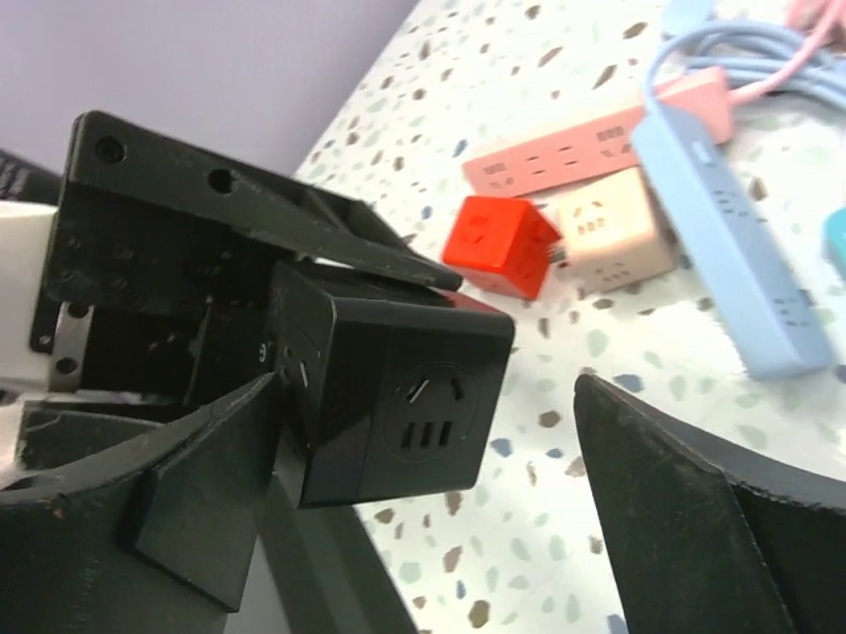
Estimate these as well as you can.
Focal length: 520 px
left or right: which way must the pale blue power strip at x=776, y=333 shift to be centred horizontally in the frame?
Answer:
left
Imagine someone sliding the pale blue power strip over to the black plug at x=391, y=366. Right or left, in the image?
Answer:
left
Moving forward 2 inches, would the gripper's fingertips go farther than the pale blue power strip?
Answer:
No.
